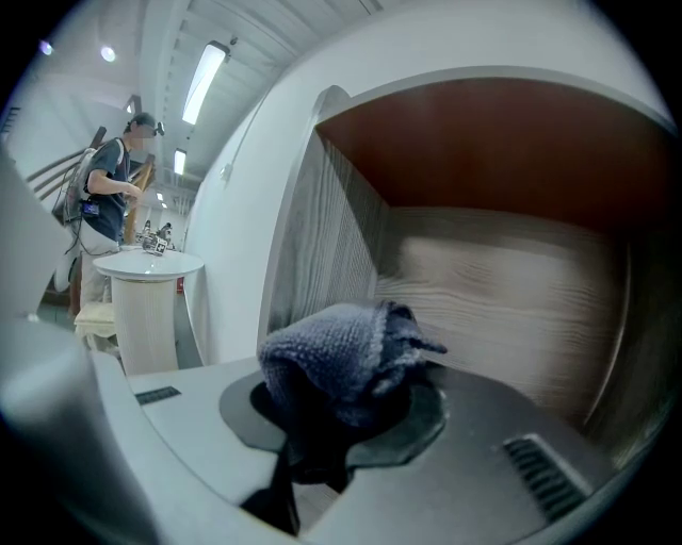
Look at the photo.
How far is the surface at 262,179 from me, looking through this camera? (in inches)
approx. 18.3 in
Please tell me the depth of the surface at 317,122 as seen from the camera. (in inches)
approx. 3.2 in
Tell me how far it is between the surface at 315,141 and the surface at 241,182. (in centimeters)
approx. 74.8 cm
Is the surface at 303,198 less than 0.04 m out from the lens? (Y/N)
N
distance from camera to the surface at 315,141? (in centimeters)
approx. 8.8 cm
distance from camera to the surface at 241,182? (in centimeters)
approx. 61.6 cm
